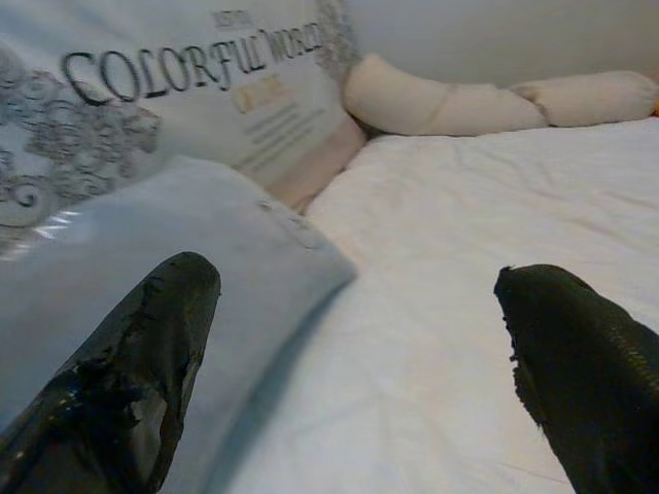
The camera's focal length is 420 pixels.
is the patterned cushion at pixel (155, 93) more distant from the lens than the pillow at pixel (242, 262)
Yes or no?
yes
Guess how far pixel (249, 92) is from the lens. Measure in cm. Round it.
70cm
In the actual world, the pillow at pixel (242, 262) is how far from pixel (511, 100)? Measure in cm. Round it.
93cm
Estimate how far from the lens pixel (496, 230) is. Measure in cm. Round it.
61cm
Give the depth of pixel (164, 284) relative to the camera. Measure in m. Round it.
0.08m
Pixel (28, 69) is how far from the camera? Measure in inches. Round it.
15in
